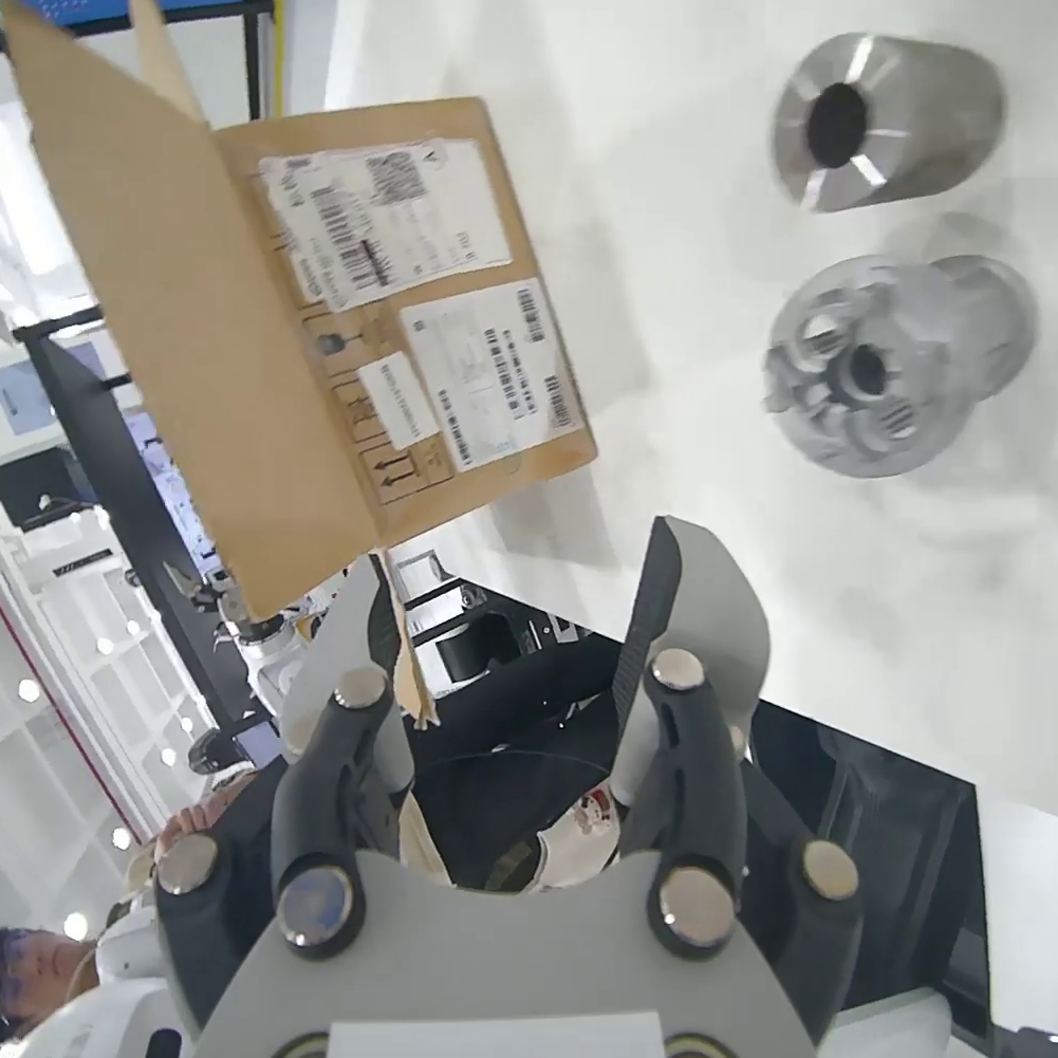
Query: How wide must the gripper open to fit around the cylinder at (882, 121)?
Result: 3.8 centimetres.
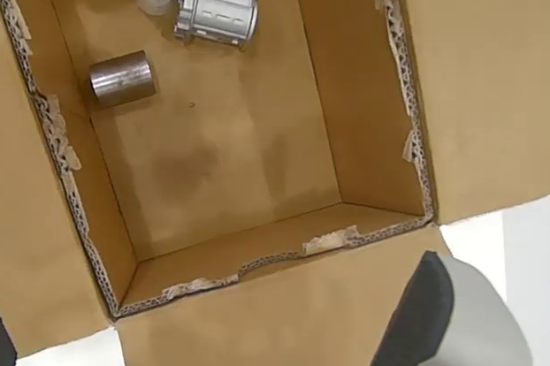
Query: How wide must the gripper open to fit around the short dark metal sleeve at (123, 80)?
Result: 3.9 centimetres.
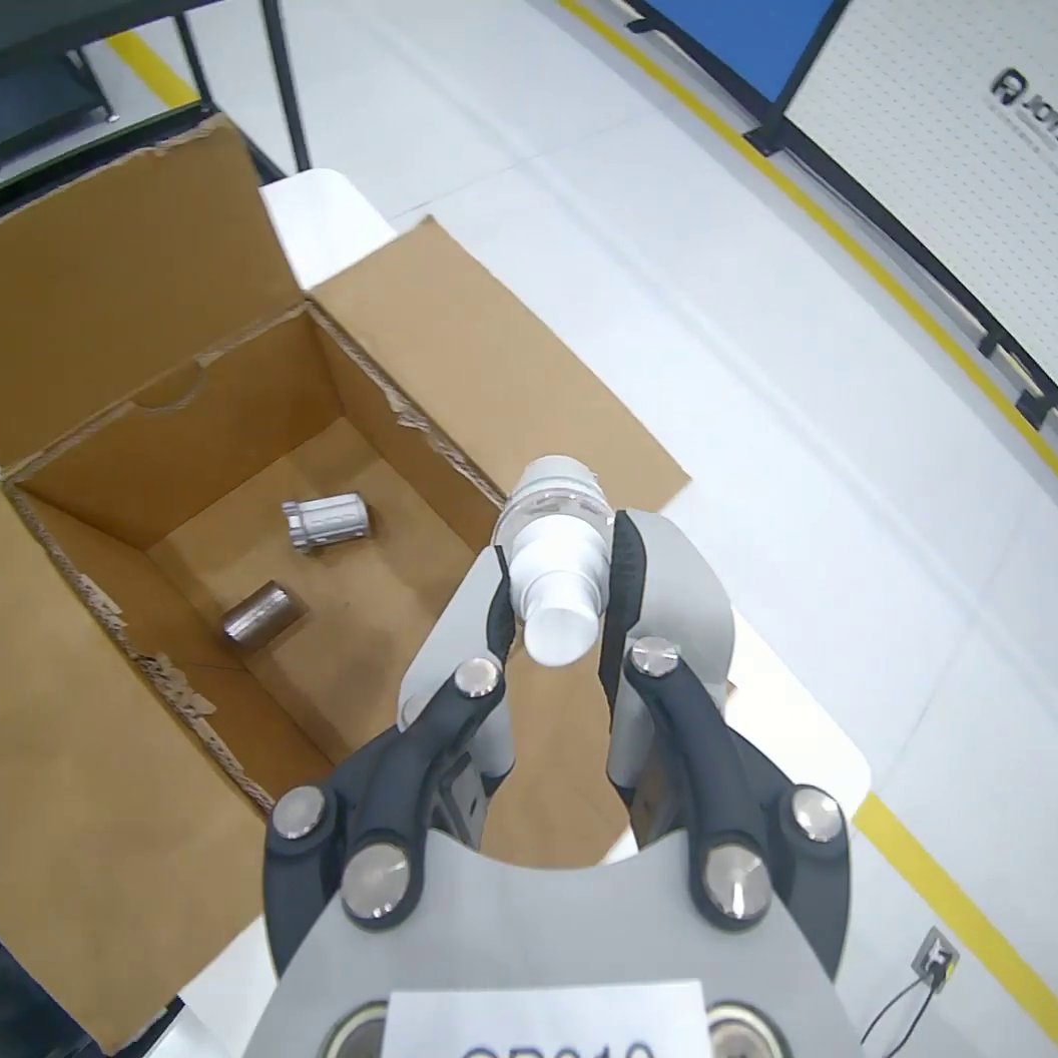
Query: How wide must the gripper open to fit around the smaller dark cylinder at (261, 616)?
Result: 4.0 centimetres.
